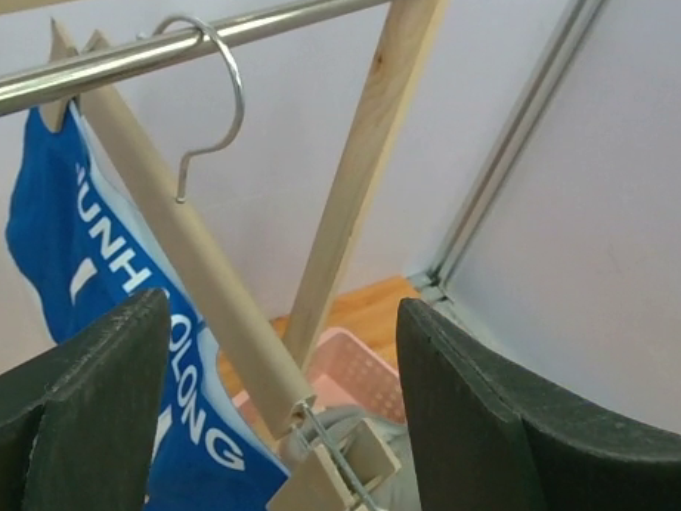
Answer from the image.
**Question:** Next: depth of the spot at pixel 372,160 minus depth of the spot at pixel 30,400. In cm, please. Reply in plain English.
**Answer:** 27.5 cm more distance.

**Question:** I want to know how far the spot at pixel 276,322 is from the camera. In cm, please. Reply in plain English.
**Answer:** Looks like 85.8 cm.

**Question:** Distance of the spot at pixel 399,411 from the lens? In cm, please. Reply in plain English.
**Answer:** The camera is 76.1 cm from the spot at pixel 399,411.

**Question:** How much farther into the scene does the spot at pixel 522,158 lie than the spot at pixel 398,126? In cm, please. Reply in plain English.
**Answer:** Depth difference is 54.3 cm.

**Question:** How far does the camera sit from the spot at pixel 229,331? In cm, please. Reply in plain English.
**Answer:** Close to 22.5 cm.

